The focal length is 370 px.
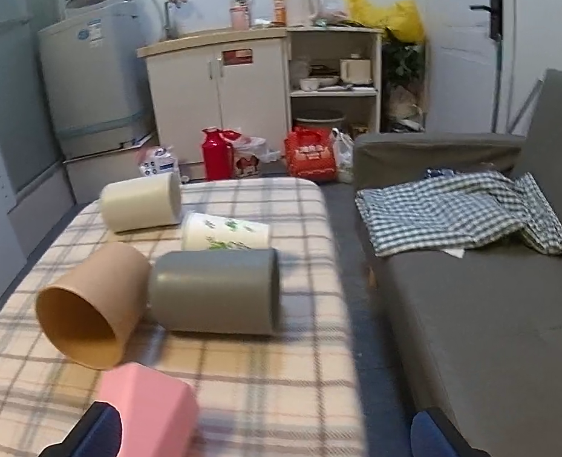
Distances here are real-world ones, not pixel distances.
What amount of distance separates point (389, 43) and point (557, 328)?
174.9 cm

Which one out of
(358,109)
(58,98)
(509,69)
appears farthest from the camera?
(358,109)

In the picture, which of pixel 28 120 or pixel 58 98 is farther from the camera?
pixel 58 98

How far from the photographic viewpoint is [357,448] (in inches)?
8.23

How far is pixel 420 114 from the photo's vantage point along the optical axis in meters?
2.105

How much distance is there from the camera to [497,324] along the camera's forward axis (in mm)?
570

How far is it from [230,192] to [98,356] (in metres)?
0.342

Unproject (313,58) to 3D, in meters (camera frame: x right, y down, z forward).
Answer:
(0.186, -0.974, 1.960)

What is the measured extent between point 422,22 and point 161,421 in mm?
2296

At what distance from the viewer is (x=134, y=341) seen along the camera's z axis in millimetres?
308

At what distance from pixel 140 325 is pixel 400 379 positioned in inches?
28.65

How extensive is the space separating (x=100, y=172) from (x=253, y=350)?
6.392 feet

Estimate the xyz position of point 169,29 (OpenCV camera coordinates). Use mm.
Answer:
(-639, -1226, 1945)

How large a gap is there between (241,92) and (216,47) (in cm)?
27.4

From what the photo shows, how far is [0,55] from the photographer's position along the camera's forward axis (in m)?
1.282

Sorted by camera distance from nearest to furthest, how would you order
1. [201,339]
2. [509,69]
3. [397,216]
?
[201,339] → [397,216] → [509,69]

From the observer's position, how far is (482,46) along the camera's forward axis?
1.286 metres

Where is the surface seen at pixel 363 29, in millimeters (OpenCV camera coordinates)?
(431, -1065, 1739)

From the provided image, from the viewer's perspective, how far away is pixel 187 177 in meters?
2.035

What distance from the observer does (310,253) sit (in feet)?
1.352

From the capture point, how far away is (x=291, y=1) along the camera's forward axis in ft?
5.717

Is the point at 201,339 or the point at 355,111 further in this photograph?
the point at 355,111

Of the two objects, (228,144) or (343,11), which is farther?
(343,11)
